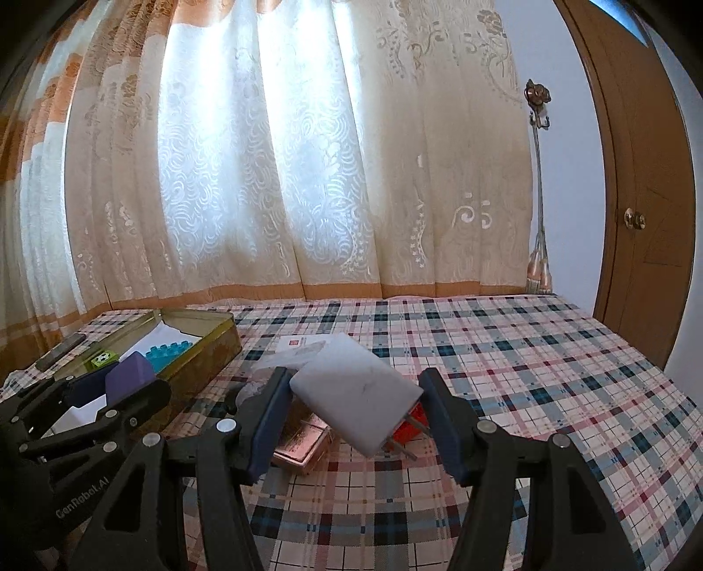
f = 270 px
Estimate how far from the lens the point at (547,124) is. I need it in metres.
Its depth is about 0.393 m.
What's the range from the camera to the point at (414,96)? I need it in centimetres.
About 35.2 cm from the camera.
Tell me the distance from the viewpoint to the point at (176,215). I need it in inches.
17.3 in from the camera.
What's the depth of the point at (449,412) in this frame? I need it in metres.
0.083 m, roughly.
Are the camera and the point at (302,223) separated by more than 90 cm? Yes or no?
No
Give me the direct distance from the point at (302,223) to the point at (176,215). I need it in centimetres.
roughly 27.0 cm
